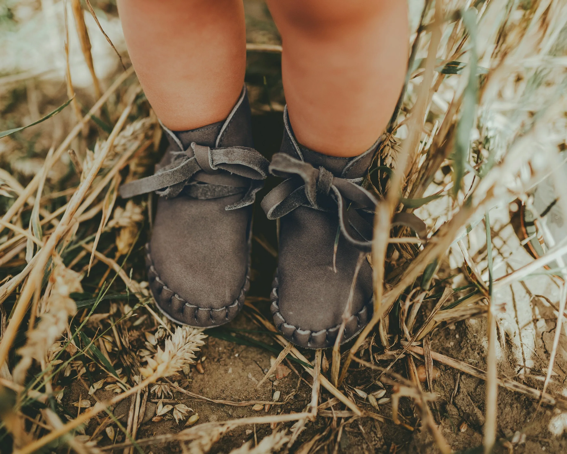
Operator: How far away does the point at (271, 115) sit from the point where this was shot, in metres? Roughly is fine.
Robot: That's 0.33 m.
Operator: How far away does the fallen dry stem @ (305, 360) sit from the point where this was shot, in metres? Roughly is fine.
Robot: 0.25 m, roughly.
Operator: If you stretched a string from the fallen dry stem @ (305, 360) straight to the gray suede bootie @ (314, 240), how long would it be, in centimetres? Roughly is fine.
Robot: My estimate is 7 cm.
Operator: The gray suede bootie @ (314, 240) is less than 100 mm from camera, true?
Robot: No
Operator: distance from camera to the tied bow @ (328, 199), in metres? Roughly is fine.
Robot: Approximately 0.24 m.
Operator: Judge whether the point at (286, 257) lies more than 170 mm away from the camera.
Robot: Yes
